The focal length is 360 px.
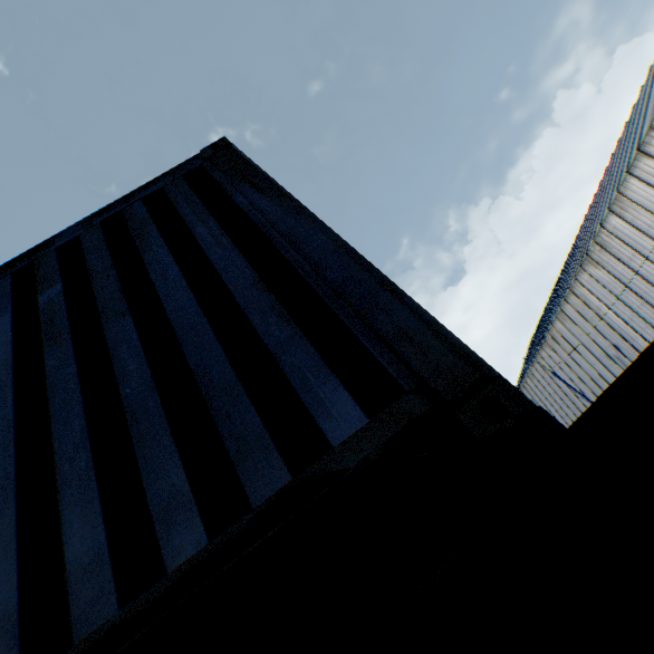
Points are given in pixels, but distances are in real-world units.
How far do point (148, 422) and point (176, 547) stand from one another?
549mm

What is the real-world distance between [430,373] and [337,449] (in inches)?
18.3

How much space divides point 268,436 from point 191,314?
0.86 meters

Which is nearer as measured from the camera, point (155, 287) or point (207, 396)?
point (207, 396)

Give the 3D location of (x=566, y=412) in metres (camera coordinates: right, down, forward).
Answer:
(26.48, 9.42, 40.55)

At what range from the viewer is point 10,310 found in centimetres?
234

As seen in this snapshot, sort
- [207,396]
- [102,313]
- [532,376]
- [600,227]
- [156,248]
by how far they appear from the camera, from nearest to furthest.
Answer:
[207,396], [102,313], [156,248], [600,227], [532,376]

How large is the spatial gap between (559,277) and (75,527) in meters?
51.6

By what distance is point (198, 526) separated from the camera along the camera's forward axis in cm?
133

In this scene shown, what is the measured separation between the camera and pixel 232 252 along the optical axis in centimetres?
213

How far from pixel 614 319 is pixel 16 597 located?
35.6 metres

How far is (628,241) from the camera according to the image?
78.6 feet

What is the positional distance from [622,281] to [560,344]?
11.4 metres

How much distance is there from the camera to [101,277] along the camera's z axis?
230 cm

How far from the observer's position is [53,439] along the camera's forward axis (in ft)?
5.57

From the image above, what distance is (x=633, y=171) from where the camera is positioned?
21552 millimetres

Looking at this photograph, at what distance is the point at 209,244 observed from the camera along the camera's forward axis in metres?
2.22

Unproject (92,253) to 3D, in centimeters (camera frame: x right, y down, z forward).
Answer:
(-167, -52, 248)

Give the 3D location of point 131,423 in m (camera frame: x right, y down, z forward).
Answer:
(-0.90, 0.44, 1.64)

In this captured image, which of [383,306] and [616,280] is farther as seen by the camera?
[616,280]

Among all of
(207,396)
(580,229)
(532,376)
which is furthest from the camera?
(532,376)

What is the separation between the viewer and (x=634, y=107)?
2814 cm

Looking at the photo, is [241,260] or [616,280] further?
[616,280]
